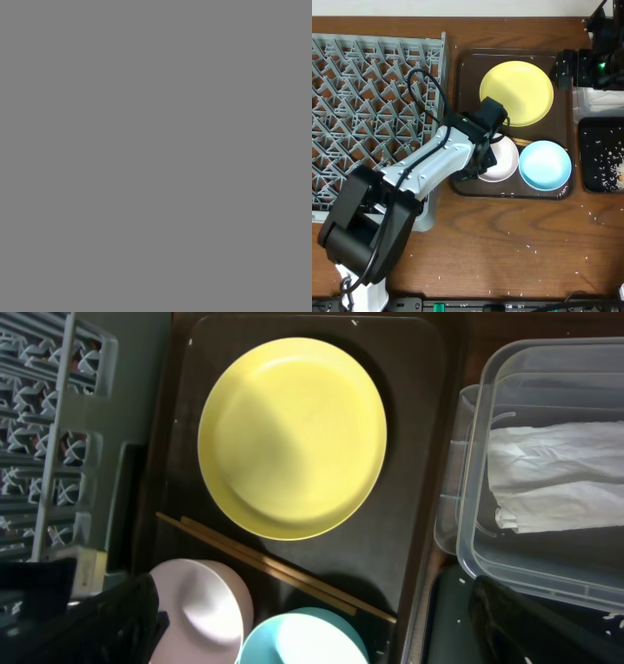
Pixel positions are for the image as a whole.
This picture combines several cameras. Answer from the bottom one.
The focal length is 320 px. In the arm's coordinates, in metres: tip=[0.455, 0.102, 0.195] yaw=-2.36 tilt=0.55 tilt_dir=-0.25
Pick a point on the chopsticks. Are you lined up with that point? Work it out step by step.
Chopsticks: at (284, 568)
Where the gripper would land: (377, 533)
Offset right in the image ≈ -0.088 m
Offset up in the image ≈ -0.038 m
Image right, in the arm's axes = (cos(yaw), sin(yaw)) = (cos(-2.36), sin(-2.36)) = (-0.710, -0.704)
Image up, in the arm's axes = (-sin(yaw), cos(yaw)) = (0.704, -0.710)
Move = offset right × image right + offset up × image up = -0.088 × (-0.710, -0.704) + (-0.038) × (0.704, -0.710) = (0.036, 0.089) m
Target = tip + move = (0.455, 0.102) + (0.036, 0.089) = (0.491, 0.191) m
Distance to move = √(0.036² + 0.089²) = 0.096 m
Lined up (within 0.02 m)? 0.096 ≥ 0.02, so no
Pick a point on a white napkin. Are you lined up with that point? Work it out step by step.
White napkin: at (556, 478)
Where the gripper would land: (377, 533)
Offset right in the image ≈ 0.132 m
Offset up in the image ≈ 0.045 m
Image right, in the arm's axes = (cos(yaw), sin(yaw)) = (cos(-2.36), sin(-2.36)) = (-0.710, -0.704)
Image up, in the arm's axes = (-sin(yaw), cos(yaw)) = (0.704, -0.710)
Move = offset right × image right + offset up × image up = 0.132 × (-0.710, -0.704) + 0.045 × (0.704, -0.710) = (-0.062, -0.125) m
Target = tip + move = (0.455, 0.102) + (-0.062, -0.125) = (0.393, -0.023) m
Distance to move = √((-0.062)² + (-0.125)²) = 0.140 m
Lined up (within 0.02 m)? 0.140 ≥ 0.02, so no
